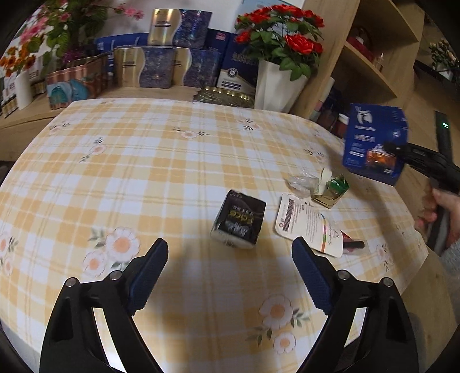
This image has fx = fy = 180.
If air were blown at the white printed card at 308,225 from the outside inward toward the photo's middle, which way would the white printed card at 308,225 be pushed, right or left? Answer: Left.
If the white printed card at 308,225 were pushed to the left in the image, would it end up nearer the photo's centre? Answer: Yes.
